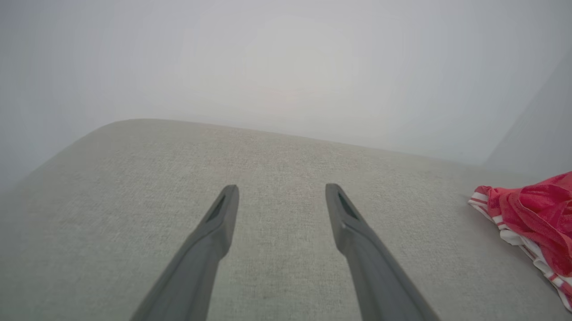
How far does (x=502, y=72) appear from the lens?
521 millimetres

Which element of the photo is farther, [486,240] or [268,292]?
[486,240]

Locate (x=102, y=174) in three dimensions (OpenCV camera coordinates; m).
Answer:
(-0.220, 0.005, 0.258)

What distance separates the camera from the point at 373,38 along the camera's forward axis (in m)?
0.480

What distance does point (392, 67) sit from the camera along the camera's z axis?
0.515 metres

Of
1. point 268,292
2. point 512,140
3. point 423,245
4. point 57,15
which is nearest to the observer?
point 268,292

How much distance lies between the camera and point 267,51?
493 mm

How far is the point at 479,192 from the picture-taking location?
29.8cm

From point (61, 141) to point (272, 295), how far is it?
792 millimetres

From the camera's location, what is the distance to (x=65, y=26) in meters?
0.450

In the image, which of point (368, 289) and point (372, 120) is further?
point (372, 120)

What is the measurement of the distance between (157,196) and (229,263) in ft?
0.382

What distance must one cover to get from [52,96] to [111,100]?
6.25 inches

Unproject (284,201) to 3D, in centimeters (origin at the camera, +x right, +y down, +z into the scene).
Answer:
(-0.1, 3.5, 25.4)

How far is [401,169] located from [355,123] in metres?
0.263

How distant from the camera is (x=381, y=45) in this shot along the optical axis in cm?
48.8

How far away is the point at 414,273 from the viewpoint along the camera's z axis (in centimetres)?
20.5

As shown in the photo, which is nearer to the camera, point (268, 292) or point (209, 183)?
point (268, 292)

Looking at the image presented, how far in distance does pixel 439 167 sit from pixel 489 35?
0.369 meters

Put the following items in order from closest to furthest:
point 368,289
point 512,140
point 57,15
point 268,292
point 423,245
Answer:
1. point 368,289
2. point 268,292
3. point 423,245
4. point 57,15
5. point 512,140

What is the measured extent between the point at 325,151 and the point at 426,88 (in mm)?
380

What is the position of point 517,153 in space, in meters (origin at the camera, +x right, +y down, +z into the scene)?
(0.744, -0.058, 0.662)

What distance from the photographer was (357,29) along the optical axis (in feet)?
1.542
